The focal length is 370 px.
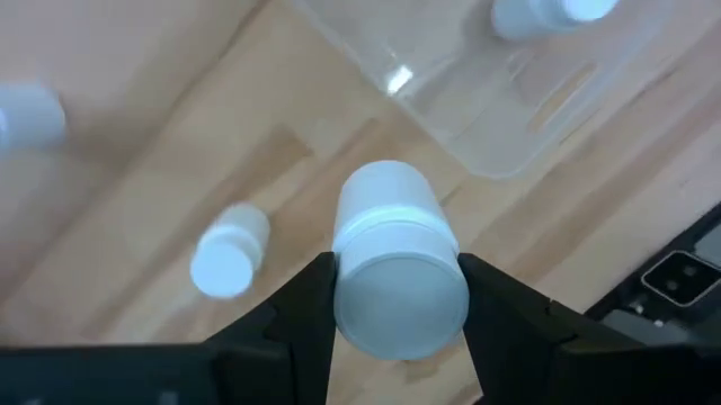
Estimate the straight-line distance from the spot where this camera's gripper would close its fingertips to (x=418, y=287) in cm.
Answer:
1.6

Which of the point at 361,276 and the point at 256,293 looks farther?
the point at 256,293

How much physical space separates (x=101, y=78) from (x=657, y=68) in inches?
16.78

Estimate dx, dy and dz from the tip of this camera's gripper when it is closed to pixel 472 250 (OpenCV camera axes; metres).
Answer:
(0.086, 0.020, 0.213)

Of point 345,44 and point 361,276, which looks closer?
point 361,276

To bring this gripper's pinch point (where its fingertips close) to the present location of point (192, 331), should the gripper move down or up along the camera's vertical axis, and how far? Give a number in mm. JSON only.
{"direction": "down", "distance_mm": 96}

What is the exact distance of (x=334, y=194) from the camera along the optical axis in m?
0.295

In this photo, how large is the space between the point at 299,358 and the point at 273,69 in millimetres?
242

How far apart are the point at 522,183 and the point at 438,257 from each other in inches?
9.68

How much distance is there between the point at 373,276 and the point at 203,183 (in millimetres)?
234

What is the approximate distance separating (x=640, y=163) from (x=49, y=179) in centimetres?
48.7

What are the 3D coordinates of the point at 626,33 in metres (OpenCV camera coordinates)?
(0.205, -0.135, 0.281)

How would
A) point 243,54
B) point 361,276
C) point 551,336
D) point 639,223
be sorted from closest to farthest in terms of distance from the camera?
point 551,336, point 361,276, point 243,54, point 639,223

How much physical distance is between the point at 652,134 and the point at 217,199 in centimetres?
36.8

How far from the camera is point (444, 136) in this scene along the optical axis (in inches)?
11.37

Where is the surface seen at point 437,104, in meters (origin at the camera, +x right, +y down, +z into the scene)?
(0.057, -0.079, 0.280)

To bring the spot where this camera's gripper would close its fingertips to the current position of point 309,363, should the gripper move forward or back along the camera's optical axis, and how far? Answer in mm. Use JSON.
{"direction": "back", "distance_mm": 38}

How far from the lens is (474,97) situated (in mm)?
279

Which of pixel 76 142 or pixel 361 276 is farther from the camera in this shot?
pixel 76 142

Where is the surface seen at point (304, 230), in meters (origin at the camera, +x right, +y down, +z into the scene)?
(-0.049, 0.020, 0.303)

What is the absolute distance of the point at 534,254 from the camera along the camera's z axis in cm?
33.2

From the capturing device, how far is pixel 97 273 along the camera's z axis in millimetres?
311

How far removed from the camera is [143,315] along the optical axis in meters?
0.328

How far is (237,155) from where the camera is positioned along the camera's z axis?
0.918ft

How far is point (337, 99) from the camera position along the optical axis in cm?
27.4

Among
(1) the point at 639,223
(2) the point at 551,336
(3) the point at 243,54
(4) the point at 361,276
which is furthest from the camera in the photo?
(1) the point at 639,223

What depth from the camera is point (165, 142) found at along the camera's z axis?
27.4cm
